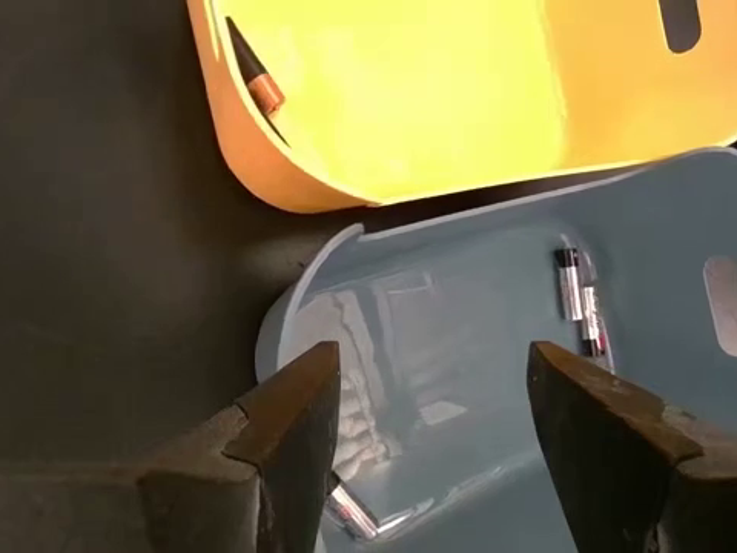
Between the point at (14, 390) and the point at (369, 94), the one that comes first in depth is the point at (14, 390).
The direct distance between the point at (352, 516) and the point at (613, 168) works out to 22.6 centimeters.
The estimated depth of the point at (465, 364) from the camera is 29.6 centimeters.
